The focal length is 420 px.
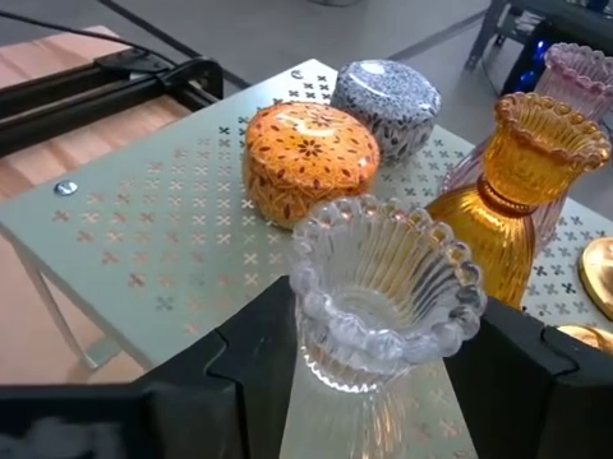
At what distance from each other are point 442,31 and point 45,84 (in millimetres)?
3407

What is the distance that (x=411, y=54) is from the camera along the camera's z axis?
112.80 inches

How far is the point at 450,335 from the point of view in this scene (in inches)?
2.93

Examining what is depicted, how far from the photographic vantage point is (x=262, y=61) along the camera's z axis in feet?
8.092

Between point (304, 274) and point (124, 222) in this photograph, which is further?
point (124, 222)

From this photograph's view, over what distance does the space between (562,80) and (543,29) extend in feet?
9.090

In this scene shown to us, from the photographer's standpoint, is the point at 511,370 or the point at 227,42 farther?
the point at 227,42

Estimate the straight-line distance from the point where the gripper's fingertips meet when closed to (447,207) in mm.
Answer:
76

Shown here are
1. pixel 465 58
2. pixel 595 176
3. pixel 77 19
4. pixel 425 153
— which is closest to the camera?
pixel 425 153

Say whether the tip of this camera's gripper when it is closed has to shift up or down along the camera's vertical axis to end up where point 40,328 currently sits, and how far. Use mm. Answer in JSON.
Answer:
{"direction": "down", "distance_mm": 51}

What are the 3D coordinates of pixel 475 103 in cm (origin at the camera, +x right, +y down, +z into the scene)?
(105.7, -78.5, 252.8)

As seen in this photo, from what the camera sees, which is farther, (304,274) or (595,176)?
(595,176)

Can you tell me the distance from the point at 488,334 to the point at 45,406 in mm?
69

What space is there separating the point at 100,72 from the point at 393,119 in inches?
16.08

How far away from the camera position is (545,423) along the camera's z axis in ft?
0.197

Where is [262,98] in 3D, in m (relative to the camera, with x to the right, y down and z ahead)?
(-0.028, -0.085, 0.272)

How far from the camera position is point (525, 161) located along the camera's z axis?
0.131 m

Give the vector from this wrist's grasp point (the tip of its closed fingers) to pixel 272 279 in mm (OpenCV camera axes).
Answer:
(-32, 3, 71)

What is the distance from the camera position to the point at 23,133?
41.5 cm

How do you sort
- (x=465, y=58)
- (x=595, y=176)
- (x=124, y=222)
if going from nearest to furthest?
1. (x=124, y=222)
2. (x=595, y=176)
3. (x=465, y=58)

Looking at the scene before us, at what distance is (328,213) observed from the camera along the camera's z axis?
87 mm

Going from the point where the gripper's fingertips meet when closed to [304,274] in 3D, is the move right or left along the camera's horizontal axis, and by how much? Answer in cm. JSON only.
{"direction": "left", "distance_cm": 1.8}

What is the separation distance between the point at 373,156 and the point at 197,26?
112.33 inches

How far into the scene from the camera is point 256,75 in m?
2.352

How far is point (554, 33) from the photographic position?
2325 millimetres

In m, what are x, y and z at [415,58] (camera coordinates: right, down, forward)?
(0.756, -1.185, 2.823)
